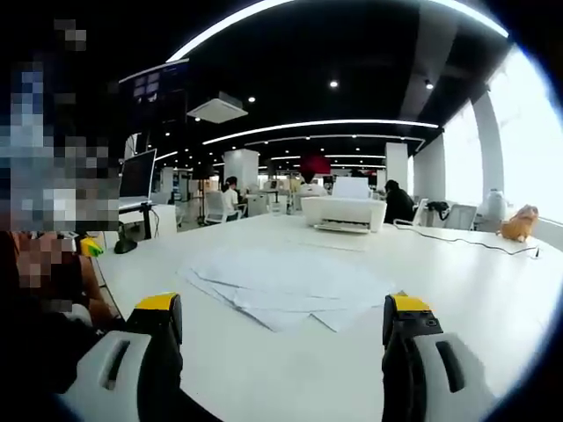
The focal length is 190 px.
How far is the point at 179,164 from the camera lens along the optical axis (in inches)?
193.71

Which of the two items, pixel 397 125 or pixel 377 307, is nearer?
pixel 377 307

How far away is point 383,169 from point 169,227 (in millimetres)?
5756

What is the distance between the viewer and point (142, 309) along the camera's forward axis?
0.216 ft

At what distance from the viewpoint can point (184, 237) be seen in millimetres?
647

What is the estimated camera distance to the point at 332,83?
2201mm

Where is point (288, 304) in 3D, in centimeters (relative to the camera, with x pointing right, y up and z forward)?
(1.0, -14.9, 27.8)

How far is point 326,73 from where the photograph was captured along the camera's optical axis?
2305 mm

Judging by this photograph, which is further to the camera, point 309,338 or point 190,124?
point 190,124

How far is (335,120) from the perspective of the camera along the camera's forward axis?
150.49 inches

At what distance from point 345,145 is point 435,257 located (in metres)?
5.75

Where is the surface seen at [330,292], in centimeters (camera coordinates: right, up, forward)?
(8.9, -14.6, 31.5)

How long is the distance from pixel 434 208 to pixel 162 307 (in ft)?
11.27

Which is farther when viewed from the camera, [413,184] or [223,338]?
[413,184]

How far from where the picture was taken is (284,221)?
1.10 m

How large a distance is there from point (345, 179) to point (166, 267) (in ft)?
3.49

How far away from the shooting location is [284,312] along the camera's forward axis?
0.840ft
